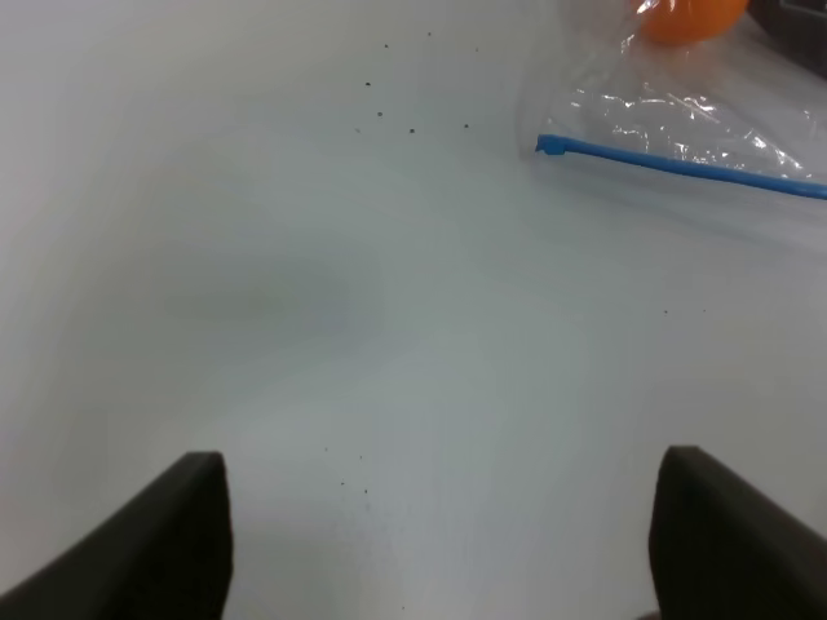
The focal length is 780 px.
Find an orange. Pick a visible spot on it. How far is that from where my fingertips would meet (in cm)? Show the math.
Where the fingertips would meet: at (442, 505), depth ≈ 12.4 cm
Orange: at (691, 20), depth ≈ 52.4 cm
Forward = object depth - fingertip depth = 52.4 - 12.4 = 40.0 cm
Right of the fingertips ≈ 17.6 cm
Down from the fingertips ≈ -22.5 cm
Total distance = √(forward² + right² + down²) = √(40.0² + 17.6² + (-22.5)²) = 49.2 cm
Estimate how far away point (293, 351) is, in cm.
39.9
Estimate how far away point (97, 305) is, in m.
0.40
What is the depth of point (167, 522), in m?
0.10
